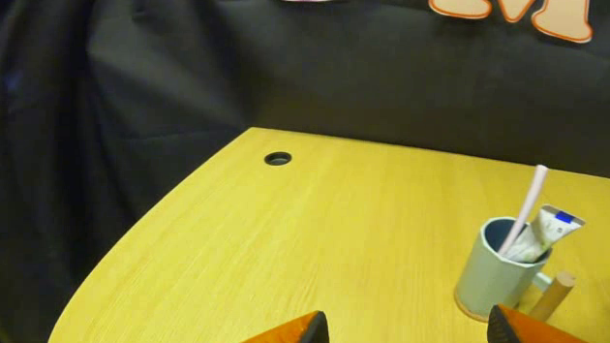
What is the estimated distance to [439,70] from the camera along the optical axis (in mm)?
509

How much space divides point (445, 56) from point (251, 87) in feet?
1.326

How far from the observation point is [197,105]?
2.183 ft

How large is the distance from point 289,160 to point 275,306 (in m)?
0.340

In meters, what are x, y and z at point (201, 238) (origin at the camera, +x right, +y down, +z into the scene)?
(-0.152, 0.102, 0.417)

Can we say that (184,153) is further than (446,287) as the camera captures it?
Yes

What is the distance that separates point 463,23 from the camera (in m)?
0.446

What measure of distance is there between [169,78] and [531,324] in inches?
29.55

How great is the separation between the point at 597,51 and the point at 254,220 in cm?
71.9

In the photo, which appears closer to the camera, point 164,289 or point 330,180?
point 164,289

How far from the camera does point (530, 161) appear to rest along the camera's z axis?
0.533 meters

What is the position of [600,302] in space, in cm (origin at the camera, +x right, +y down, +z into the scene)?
(36.6, 20.0, 22.8)

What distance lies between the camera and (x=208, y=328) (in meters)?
0.291

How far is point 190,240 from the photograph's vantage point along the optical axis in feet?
1.355

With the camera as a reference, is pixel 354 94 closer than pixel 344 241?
No

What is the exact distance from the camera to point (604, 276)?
262 mm

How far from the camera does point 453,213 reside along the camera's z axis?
0.433 metres

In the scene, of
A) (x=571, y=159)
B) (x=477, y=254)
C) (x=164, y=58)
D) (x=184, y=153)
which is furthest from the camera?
(x=184, y=153)

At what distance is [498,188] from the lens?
0.484 m

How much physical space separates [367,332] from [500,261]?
0.526 ft

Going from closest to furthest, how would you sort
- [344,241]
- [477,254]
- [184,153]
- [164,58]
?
[477,254] → [344,241] → [164,58] → [184,153]

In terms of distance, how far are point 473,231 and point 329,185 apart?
0.248 meters

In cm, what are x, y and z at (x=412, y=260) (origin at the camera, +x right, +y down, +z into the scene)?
(13.3, 12.9, 36.1)
